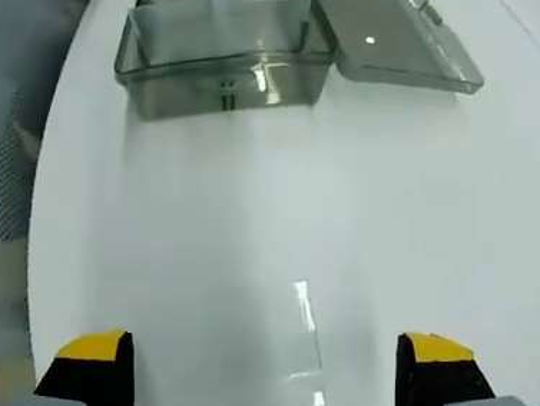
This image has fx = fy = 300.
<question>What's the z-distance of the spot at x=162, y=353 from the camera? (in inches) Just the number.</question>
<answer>5.2</answer>
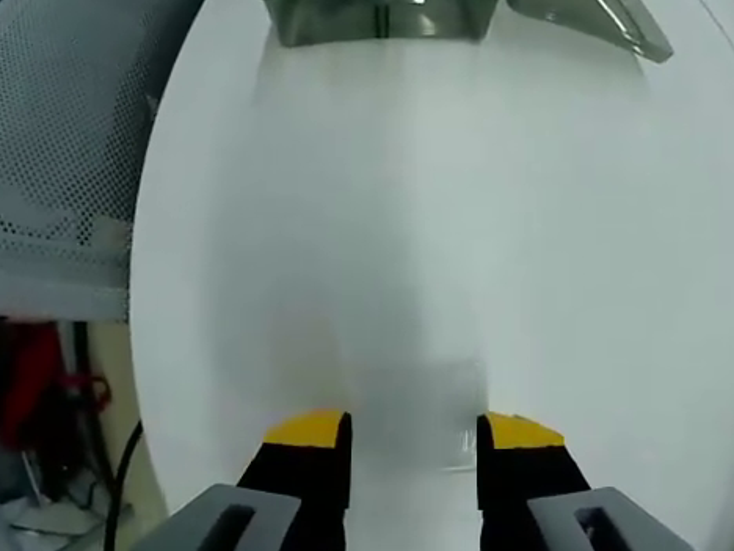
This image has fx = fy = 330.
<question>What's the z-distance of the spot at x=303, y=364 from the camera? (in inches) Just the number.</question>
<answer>5.1</answer>
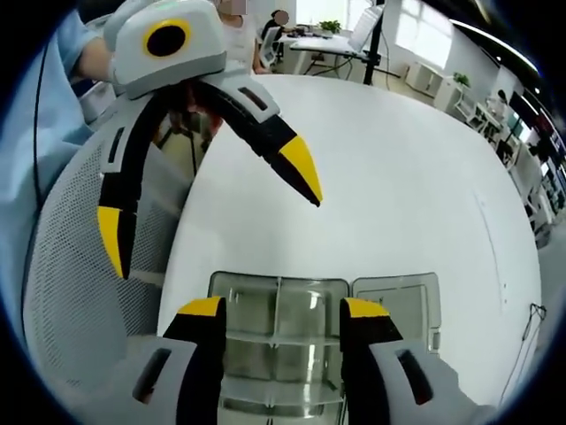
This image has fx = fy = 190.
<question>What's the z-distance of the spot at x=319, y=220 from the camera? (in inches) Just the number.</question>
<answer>8.9</answer>
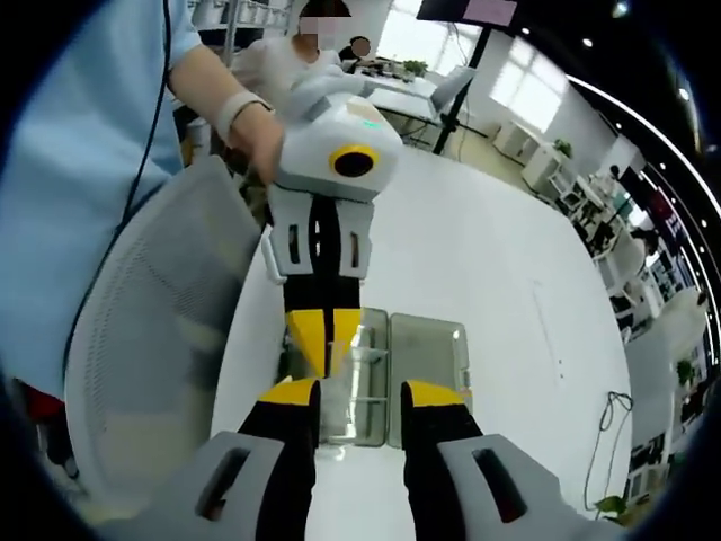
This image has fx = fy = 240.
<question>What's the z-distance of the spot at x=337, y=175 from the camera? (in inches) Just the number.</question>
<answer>5.5</answer>
